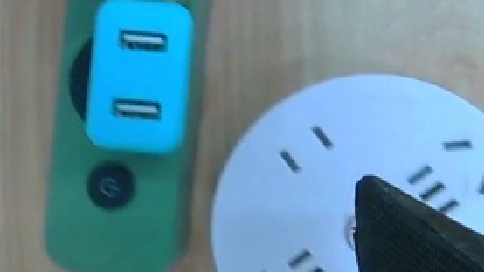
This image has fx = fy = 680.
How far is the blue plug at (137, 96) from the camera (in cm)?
17.8
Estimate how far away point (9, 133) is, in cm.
26.8
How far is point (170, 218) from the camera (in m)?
0.224
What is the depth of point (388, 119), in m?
0.210
